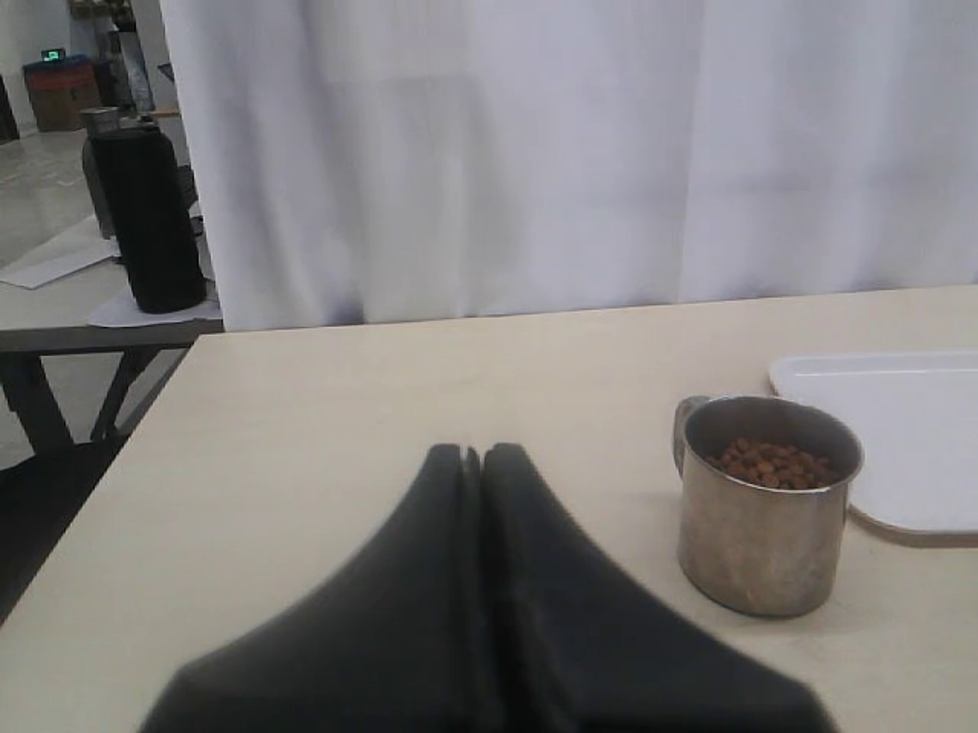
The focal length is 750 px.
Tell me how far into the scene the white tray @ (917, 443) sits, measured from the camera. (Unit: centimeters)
It's roughly 48.6cm from the lens.

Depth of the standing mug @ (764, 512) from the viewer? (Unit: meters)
Roughly 0.336m from the viewpoint.

